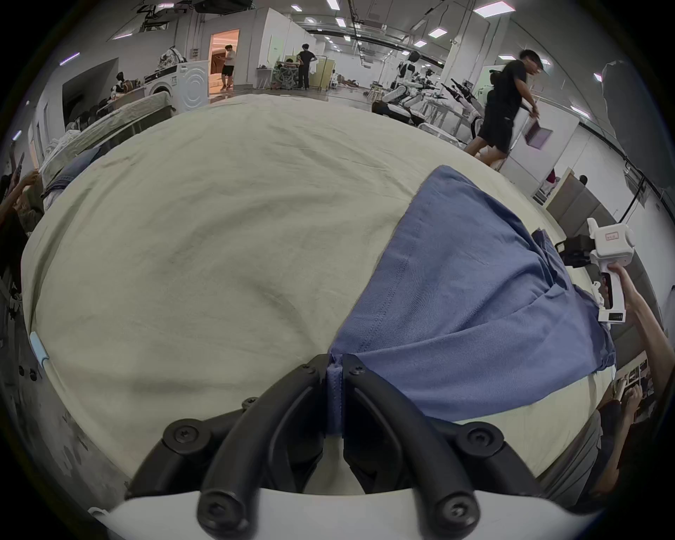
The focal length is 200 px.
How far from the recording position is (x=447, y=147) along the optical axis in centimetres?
60.8

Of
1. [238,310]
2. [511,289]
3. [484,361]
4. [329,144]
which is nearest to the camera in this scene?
[238,310]

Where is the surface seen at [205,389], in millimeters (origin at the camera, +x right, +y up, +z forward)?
(-70, -62, 78)

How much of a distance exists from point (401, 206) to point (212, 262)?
0.191 m

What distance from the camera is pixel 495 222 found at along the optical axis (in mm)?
254

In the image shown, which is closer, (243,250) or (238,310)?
(238,310)

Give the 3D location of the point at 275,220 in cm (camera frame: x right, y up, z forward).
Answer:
(-5.1, 4.2, 15.5)

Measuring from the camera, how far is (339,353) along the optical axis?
11.7 cm

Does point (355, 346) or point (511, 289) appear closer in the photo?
point (355, 346)

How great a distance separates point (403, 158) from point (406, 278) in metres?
0.289

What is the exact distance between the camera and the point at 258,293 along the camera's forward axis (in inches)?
4.59

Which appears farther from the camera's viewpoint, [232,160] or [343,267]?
[232,160]

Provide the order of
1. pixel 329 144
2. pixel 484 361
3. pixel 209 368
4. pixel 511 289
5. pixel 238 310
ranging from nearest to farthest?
pixel 209 368, pixel 238 310, pixel 484 361, pixel 511 289, pixel 329 144

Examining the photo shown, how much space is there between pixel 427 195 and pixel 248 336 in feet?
0.841

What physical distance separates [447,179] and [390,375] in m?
0.322

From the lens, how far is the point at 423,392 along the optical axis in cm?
11.6

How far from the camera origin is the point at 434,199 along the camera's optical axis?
0.235m

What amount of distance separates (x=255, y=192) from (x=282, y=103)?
2.109 feet

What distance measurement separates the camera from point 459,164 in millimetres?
457

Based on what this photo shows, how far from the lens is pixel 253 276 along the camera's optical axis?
0.122 metres

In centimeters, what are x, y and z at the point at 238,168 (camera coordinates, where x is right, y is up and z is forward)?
(-11.6, 12.1, 19.6)

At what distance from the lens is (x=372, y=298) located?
0.135 metres

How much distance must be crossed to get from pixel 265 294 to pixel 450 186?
318 mm
